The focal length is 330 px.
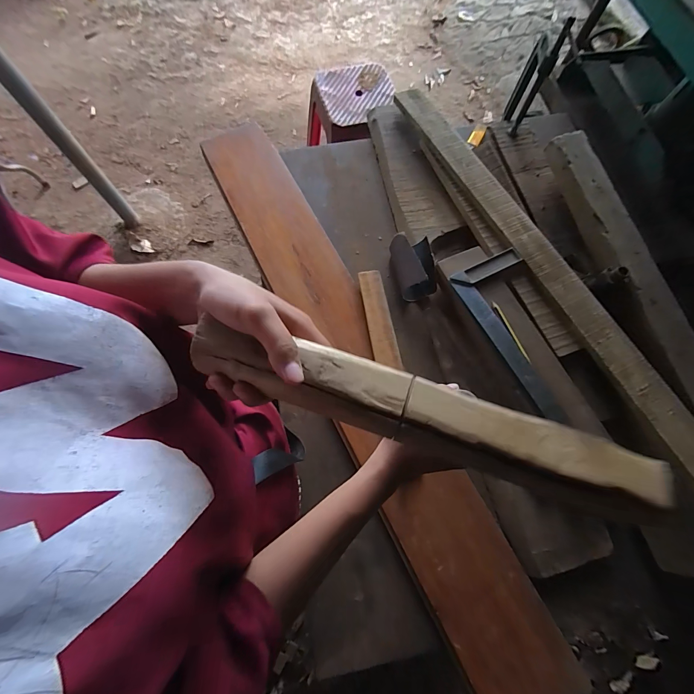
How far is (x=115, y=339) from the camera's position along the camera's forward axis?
205mm

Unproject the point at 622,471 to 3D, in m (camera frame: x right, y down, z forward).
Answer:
(0.161, 0.073, 0.191)

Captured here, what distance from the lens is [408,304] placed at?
0.565m

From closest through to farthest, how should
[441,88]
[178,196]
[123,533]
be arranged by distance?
[123,533] → [178,196] → [441,88]

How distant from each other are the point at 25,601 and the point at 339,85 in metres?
1.435

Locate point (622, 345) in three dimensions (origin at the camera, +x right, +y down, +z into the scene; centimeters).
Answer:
(38.9, -0.3, 46.2)

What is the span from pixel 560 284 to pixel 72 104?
2.489 metres

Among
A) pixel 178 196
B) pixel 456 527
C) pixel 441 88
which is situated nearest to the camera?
pixel 456 527

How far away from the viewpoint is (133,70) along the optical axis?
1.815 m

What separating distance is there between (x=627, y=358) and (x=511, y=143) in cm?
49.7

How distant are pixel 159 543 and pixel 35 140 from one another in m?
2.416

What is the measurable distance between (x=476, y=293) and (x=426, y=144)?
1.138 feet

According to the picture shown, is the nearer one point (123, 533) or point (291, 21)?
point (123, 533)

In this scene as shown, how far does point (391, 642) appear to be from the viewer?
0.413 m

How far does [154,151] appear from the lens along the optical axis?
1.680 meters

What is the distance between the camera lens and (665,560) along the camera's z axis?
1.341ft

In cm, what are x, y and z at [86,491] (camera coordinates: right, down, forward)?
(-12.6, 7.0, 15.9)

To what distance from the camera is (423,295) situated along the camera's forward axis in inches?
21.50

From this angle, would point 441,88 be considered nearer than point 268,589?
No

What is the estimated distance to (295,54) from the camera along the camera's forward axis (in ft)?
6.338

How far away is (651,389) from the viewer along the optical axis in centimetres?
43.9

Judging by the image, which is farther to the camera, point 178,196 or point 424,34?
point 424,34

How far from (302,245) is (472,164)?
0.338m
